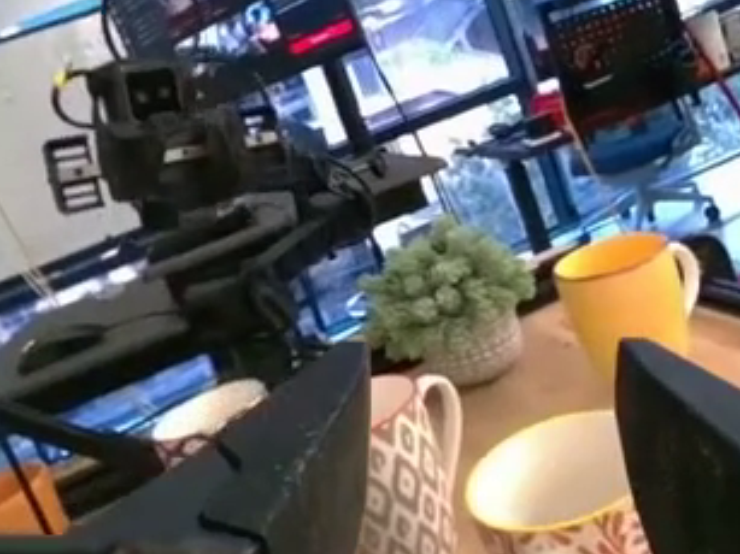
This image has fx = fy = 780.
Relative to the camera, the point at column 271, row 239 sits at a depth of 822 mm.
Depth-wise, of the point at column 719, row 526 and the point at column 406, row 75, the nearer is the point at column 719, row 526.
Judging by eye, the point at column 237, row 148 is 620 mm from the camera.
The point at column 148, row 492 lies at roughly 66 mm from the camera.
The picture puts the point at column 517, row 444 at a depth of 361 mm.
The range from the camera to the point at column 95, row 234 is 3536 mm.
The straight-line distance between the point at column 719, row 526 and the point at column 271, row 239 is 762 mm.
